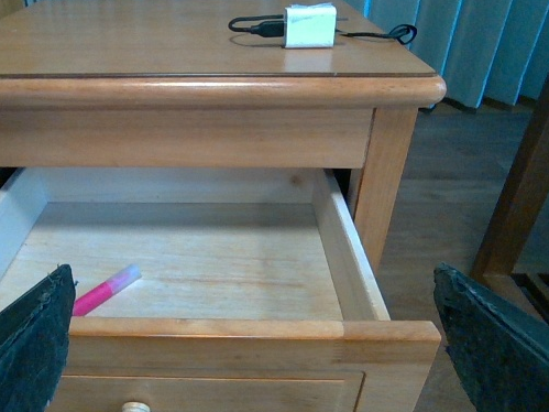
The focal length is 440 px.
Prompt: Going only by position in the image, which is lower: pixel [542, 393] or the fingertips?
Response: pixel [542, 393]

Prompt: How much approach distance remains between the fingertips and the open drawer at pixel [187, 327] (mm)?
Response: 101 millimeters

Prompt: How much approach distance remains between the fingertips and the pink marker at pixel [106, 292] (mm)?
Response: 224 millimeters

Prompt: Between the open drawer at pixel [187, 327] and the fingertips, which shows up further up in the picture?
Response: the fingertips

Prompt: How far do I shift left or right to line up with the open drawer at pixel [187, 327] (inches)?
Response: 0.9 inches left

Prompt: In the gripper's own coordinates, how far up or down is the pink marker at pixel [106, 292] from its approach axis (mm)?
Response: 227 millimeters down

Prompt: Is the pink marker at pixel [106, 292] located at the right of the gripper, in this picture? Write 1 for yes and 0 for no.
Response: 0

